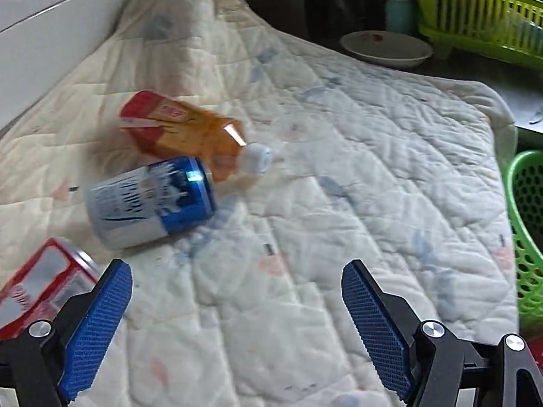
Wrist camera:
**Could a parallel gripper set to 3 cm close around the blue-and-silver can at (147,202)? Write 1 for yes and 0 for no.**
0

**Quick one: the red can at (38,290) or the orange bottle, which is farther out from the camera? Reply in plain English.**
The orange bottle is the more distant one.

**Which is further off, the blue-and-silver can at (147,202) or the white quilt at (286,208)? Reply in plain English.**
The farther one is the white quilt.

